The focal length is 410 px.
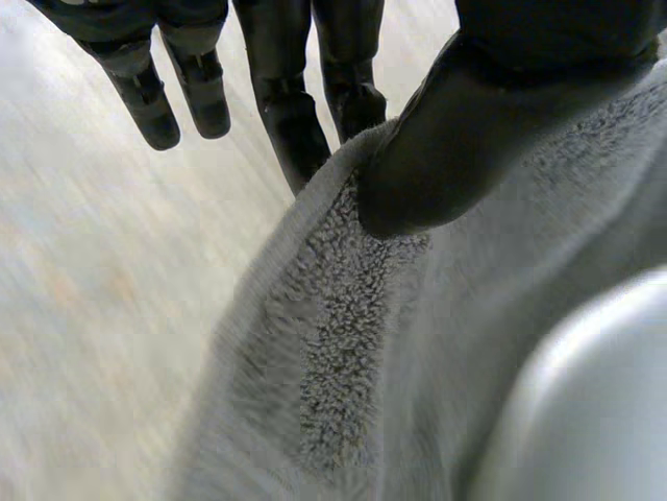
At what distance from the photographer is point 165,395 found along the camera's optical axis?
49.3 centimetres

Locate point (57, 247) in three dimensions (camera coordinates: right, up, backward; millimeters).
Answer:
(-335, 7, -491)

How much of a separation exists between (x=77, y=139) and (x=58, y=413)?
0.335 m

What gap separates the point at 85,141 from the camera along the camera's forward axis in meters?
0.527

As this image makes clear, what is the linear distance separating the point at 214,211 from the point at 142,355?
207 millimetres

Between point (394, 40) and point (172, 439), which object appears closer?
point (172, 439)

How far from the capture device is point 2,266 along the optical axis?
0.467 meters

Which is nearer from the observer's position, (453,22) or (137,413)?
(137,413)

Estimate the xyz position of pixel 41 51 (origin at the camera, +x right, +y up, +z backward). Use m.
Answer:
(-0.382, 0.264, -0.529)

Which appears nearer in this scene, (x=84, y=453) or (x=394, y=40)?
(x=84, y=453)

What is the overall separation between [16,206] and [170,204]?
173 millimetres

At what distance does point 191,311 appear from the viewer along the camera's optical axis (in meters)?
0.525

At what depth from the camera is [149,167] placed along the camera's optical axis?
0.549 meters

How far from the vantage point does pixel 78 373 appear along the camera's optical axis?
46.9 centimetres

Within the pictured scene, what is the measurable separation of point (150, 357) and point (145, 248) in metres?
0.137

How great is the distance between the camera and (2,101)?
19.77 inches

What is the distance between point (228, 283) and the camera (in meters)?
0.549
